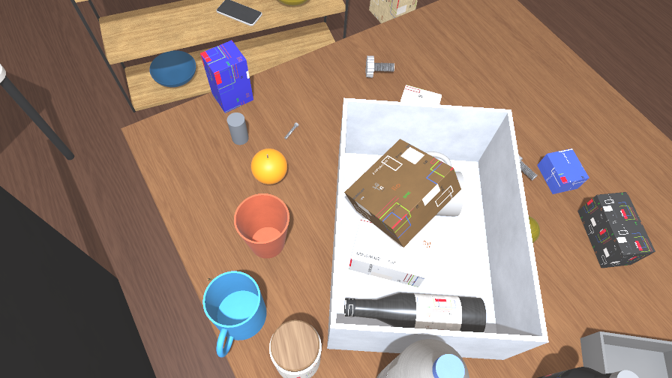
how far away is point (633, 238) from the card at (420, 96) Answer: Roughly 0.504 meters.
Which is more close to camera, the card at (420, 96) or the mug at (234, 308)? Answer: The mug.
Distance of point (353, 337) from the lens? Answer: Roughly 0.669 meters.
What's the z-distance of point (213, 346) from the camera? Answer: Roughly 1.405 meters.
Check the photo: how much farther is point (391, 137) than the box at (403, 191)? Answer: Roughly 0.161 meters.
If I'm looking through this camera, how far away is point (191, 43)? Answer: Roughly 1.626 meters.
